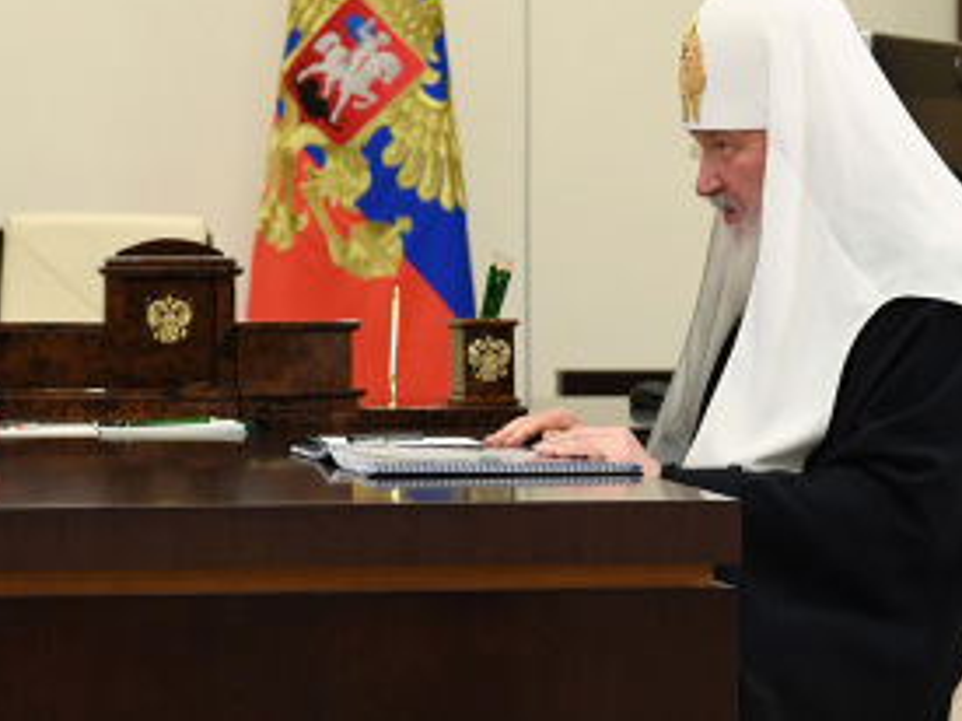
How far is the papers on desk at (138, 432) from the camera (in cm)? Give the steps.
Edges: (0, 431), (248, 431)
True size ≈ 35.6 cm
Apparent size = 248 - 0 = 248 px
Focal length ≈ 2010 px
Distance from the camera = focal length × true size / apparent size = 2010 × 35.6 / 248 = 288.5 cm
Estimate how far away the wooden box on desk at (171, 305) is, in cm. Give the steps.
Edges: (171, 239), (171, 389)
True size ≈ 23.5 cm
Apparent size = 389 - 239 = 150 px
Distance from the camera = focal length × true size / apparent size = 2010 × 23.5 / 150 = 314.9 cm
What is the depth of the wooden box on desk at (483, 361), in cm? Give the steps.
Edges: (483, 318), (483, 405)
True size ≈ 14.7 cm
Apparent size = 405 - 318 = 87 px
Distance from the camera = focal length × true size / apparent size = 2010 × 14.7 / 87 = 339.6 cm
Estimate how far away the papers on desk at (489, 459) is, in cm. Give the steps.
Edges: (313, 462), (638, 464)
True size ≈ 36.0 cm
Apparent size = √((638 - 313)² + (464 - 462)²) = 325 px
Distance from the camera = focal length × true size / apparent size = 2010 × 36.0 / 325 = 222.6 cm
